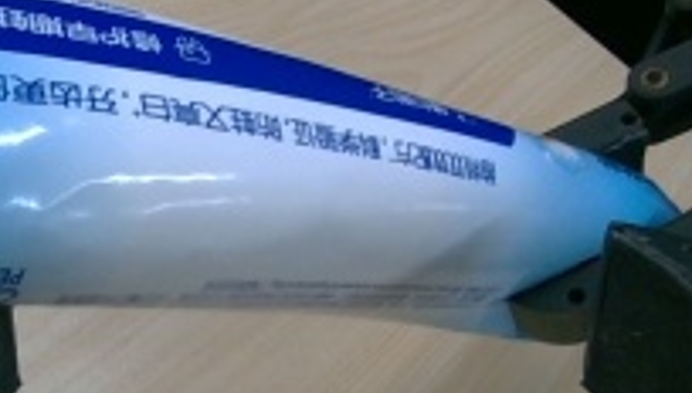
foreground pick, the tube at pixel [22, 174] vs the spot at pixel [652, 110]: the tube at pixel [22, 174]
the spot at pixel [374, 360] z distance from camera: 9.6 inches
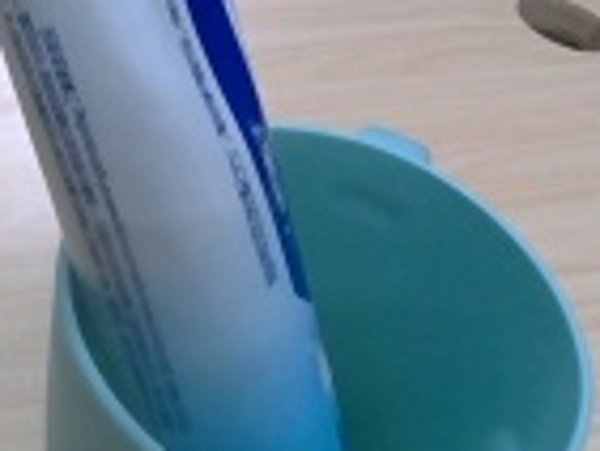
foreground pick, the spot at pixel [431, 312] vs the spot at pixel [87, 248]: the spot at pixel [87, 248]
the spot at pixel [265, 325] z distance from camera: 5.4 inches
